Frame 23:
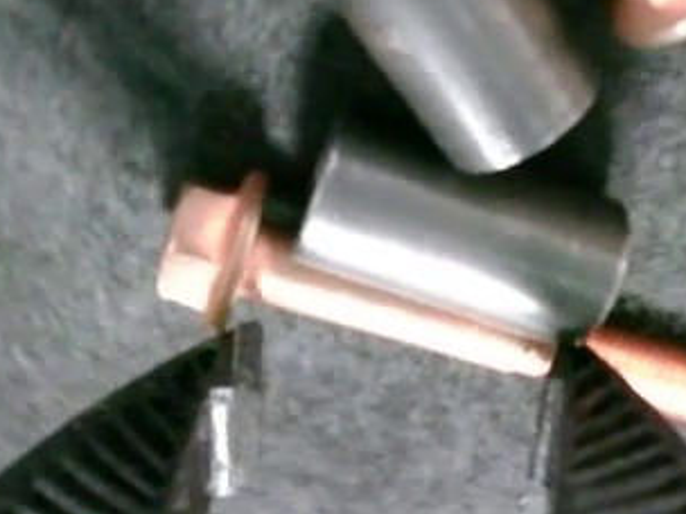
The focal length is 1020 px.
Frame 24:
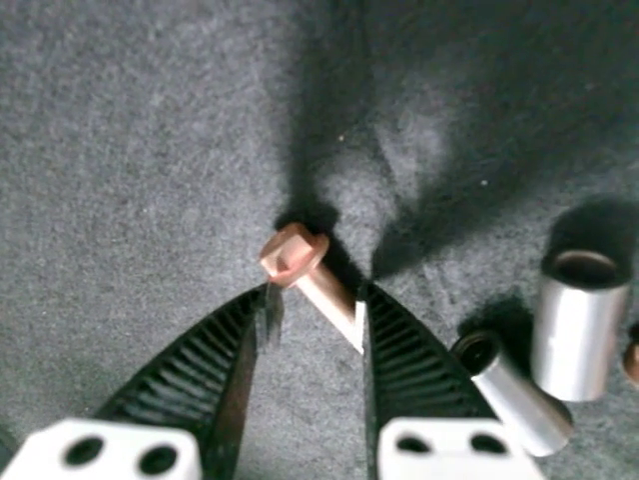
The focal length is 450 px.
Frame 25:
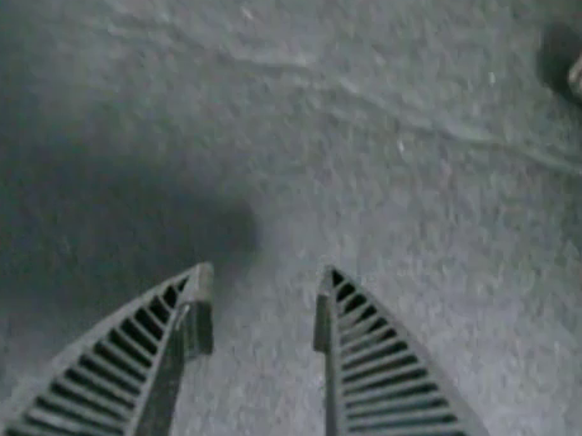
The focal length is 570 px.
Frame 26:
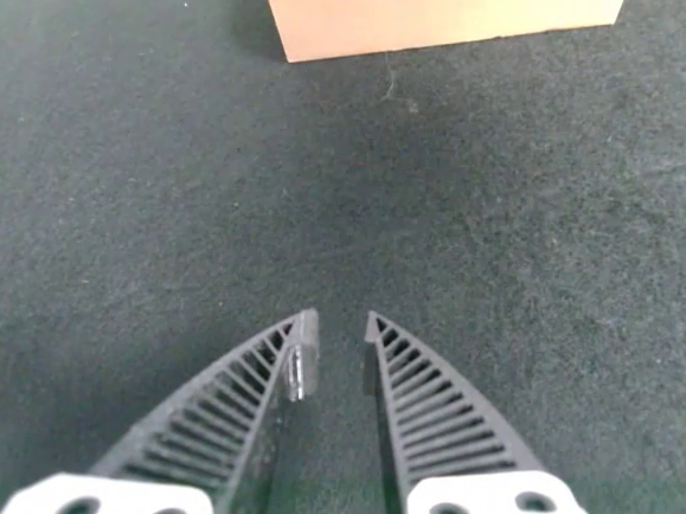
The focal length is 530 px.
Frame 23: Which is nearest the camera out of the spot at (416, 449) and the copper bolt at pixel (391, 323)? The copper bolt at pixel (391, 323)
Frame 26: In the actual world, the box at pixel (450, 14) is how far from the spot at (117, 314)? 18.4 centimeters
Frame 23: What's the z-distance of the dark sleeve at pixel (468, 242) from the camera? 11.8 centimeters
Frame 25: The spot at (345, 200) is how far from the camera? 15.8 centimeters
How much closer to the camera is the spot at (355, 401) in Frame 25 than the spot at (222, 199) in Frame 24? 3.8 centimeters
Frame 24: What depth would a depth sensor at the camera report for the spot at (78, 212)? 14.8 centimeters
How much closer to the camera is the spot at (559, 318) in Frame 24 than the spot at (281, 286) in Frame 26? 9.1 centimeters
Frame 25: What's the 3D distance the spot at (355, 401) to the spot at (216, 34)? 11.4 centimeters
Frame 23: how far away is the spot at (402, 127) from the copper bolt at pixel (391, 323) 2.7 centimeters
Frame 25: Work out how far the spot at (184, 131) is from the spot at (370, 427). 10.0 centimeters
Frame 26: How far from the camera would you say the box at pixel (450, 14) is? 23.4 centimeters
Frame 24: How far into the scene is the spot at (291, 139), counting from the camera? 11.2 centimeters
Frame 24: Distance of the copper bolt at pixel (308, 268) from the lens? 12.5 centimeters
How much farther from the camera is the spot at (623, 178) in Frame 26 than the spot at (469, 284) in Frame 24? 7.6 centimeters
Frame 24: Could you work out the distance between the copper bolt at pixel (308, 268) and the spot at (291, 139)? 3.6 centimeters
